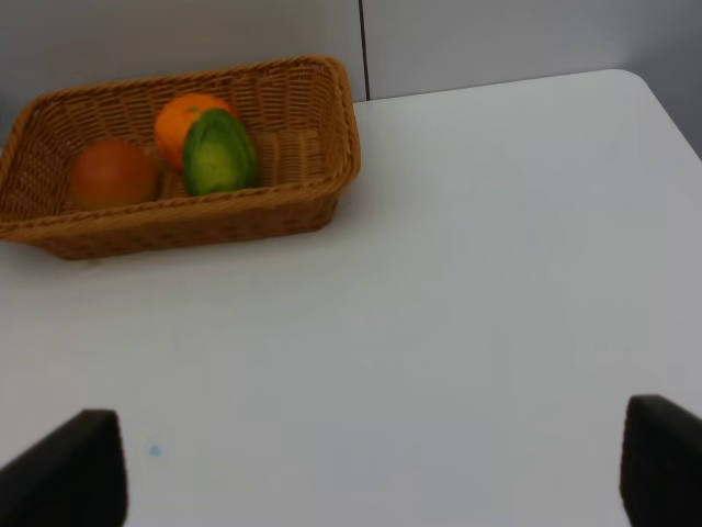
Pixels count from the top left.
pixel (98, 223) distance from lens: 49 cm
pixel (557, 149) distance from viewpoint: 60 cm
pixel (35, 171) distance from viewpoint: 58 cm
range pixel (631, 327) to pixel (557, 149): 21 cm
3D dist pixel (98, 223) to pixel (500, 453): 33 cm
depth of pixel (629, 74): 67 cm
